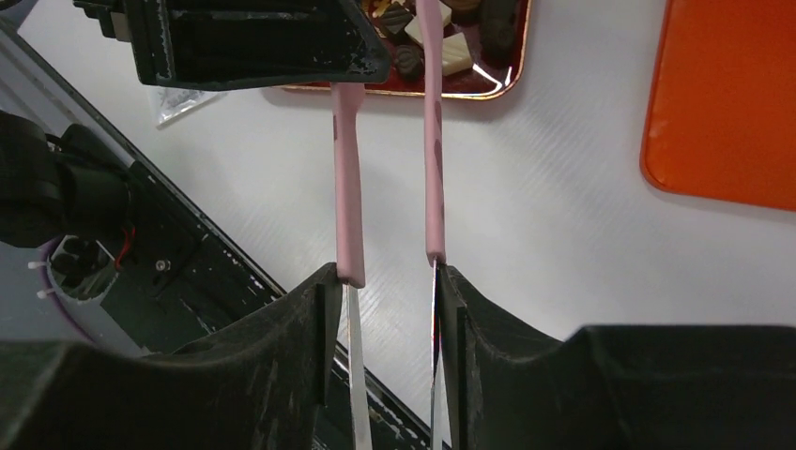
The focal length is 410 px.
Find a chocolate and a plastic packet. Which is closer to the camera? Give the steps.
Chocolate: at (407, 61), depth ≈ 33.6 cm
Plastic packet: at (173, 100), depth ≈ 39.7 cm
Compare the depths: 33.6 < 39.7
Closer to the camera: chocolate
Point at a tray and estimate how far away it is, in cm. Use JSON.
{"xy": [482, 83], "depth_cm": 33.1}
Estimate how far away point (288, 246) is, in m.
0.360
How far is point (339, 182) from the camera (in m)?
0.154
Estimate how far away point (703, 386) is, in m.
0.031
